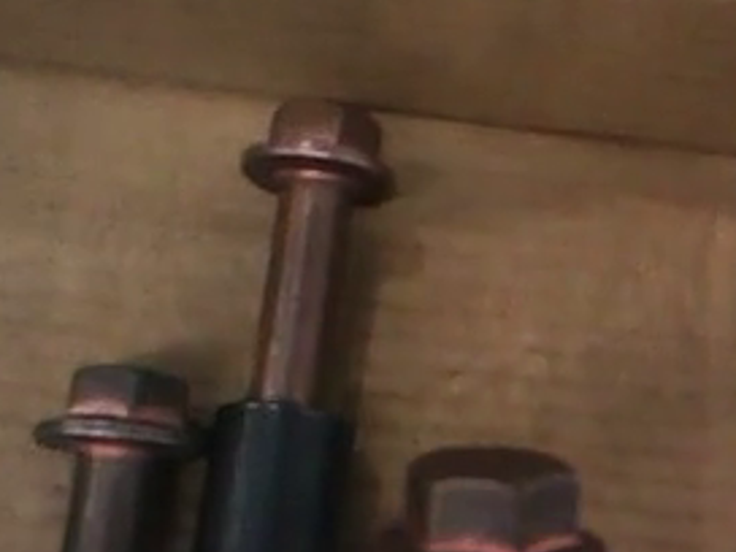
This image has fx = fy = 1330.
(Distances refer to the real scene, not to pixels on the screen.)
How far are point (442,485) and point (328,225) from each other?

6.6 centimeters

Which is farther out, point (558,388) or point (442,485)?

point (558,388)

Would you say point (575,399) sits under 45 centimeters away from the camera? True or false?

true

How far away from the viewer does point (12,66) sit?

18.8 centimeters

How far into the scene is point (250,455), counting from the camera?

16.0 centimeters

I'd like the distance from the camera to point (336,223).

17.3 centimeters

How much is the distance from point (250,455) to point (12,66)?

6.7 centimeters

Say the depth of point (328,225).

17.2 centimeters

